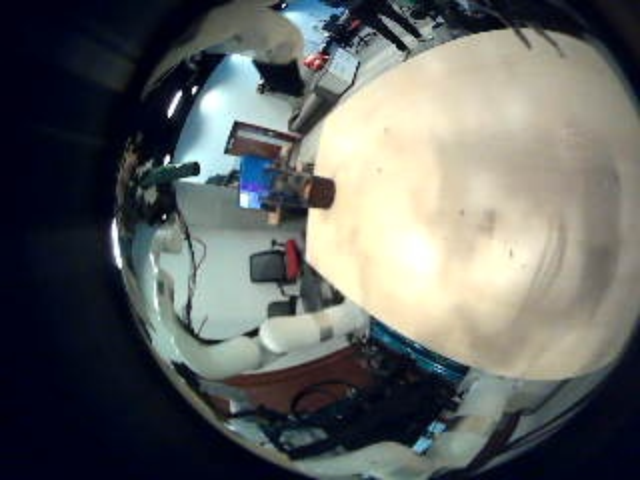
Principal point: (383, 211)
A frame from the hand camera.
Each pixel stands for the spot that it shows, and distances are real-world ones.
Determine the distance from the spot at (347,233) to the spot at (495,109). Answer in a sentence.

The spot at (495,109) lies at a distance from the spot at (347,233) of about 46.9 cm.

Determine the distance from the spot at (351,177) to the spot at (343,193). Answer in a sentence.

The spot at (343,193) lies at a distance from the spot at (351,177) of about 6.2 cm.

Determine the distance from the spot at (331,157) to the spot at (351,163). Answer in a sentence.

The spot at (351,163) lies at a distance from the spot at (331,157) of about 17.2 cm.

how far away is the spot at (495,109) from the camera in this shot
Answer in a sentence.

The distance between the lens and the spot at (495,109) is 18.9 cm.

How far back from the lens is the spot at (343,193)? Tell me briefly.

The spot at (343,193) sits 48.3 cm from the camera.

